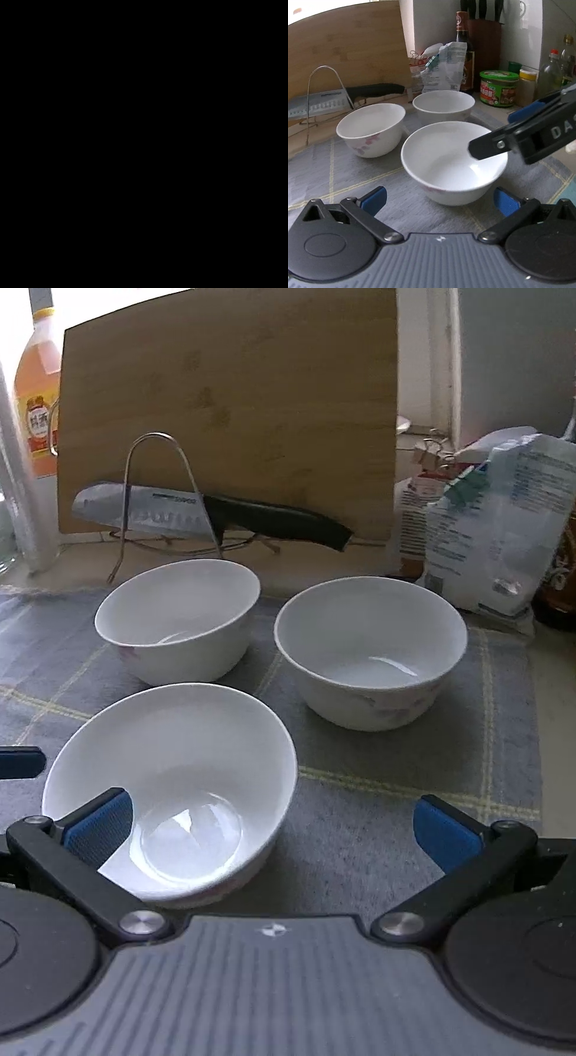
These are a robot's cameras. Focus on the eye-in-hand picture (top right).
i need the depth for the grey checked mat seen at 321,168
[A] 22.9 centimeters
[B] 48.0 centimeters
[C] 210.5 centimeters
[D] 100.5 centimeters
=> [A] 22.9 centimeters
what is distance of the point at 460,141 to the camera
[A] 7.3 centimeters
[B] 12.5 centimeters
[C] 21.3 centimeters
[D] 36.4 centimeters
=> [C] 21.3 centimeters
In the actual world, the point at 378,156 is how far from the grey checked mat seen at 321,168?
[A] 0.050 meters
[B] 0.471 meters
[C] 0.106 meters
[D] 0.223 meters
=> [C] 0.106 meters
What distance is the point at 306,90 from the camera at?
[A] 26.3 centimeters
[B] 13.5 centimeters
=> [A] 26.3 centimeters
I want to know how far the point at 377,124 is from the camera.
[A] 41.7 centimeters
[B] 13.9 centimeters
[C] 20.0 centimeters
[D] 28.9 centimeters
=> [D] 28.9 centimeters
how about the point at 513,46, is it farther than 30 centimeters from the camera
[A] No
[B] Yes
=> [B] Yes
